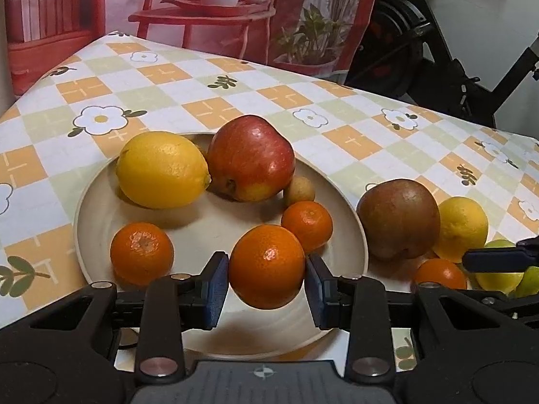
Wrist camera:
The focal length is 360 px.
Q1. Report the depth value at the brownish apple at column 398, row 216. Use cm. Answer in JSON.
A1. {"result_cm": 23.5}

Q2. Which one is closer up, the small tan fruit or the beige plate? Answer in JSON.
A2. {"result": "beige plate"}

Q3. Which sits closer to the camera, the checked tablecloth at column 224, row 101 or the small mandarin, in this frame? Answer in JSON.
A3. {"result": "small mandarin"}

Q4. Say the depth of the red apple at column 251, row 156. Use cm. Answer in JSON.
A4. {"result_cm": 24.4}

